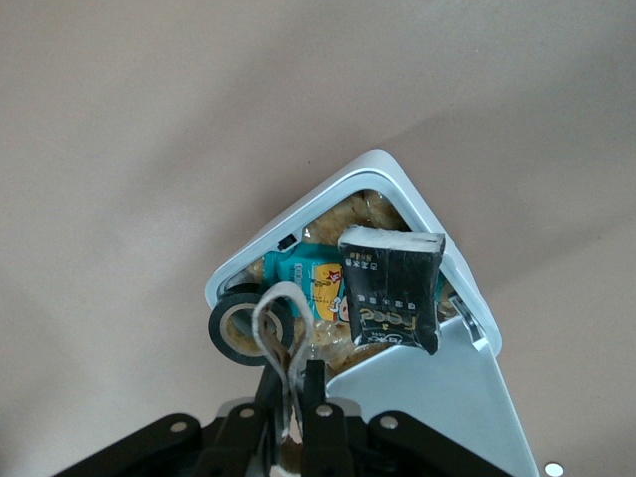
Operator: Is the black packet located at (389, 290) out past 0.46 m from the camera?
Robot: no
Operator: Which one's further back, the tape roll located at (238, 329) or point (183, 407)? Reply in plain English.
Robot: That's point (183, 407).
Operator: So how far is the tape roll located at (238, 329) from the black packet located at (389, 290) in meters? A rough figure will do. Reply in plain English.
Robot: Roughly 0.11 m.
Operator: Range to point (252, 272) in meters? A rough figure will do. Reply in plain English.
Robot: About 0.26 m from the camera.
